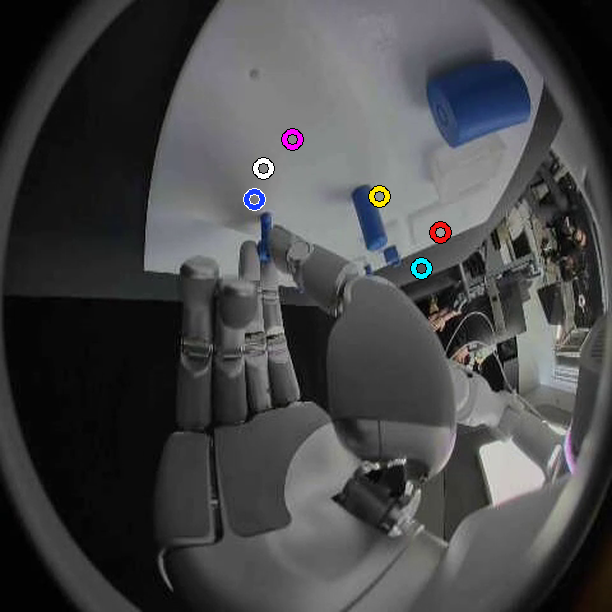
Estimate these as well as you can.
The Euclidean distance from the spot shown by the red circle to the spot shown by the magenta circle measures 278 millimeters.
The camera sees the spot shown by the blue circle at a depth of 111 millimeters.
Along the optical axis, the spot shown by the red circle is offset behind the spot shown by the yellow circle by 84 millimeters.
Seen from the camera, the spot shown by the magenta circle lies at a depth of 77 millimeters.
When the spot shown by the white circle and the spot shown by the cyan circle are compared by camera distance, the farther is the spot shown by the cyan circle.
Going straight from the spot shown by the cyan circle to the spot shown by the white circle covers 532 millimeters.
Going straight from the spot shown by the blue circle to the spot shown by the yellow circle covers 110 millimeters.
